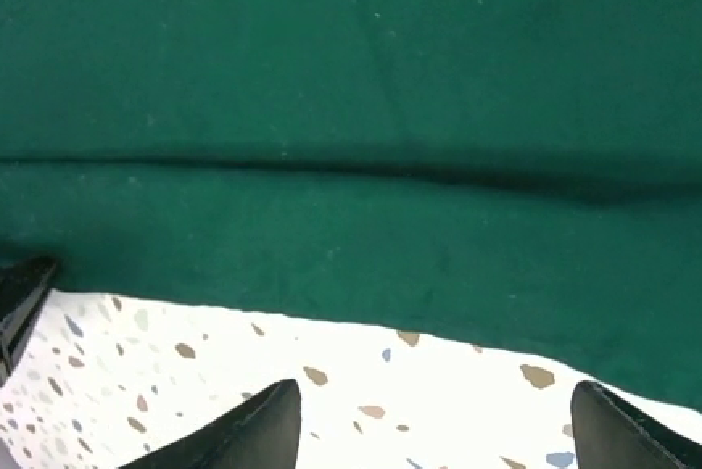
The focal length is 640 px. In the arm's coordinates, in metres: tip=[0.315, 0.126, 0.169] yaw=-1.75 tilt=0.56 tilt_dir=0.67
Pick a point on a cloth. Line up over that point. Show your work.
Cloth: at (396, 66)
Going straight down, the gripper lands at: (594, 195)
Error right in the picture: about -0.092 m
Error up in the picture: about 0.047 m
Picture right, in the arm's axes = (cos(yaw), sin(yaw)) = (cos(-1.75), sin(-1.75)) = (-0.178, -0.984)
Picture up, in the arm's axes = (-sin(yaw), cos(yaw)) = (0.984, -0.178)
Move = error right * picture right + error up * picture up = -0.092 * (-0.178, -0.984) + 0.047 * (0.984, -0.178) = (0.063, 0.082) m
Target = tip + move = (0.315, 0.126) + (0.063, 0.082) = (0.378, 0.208) m
Distance to move = sqrt(0.063^2 + 0.082^2) = 0.103 m
Lined up before moving (within 0.02 m)? 0.103 >= 0.02, so no
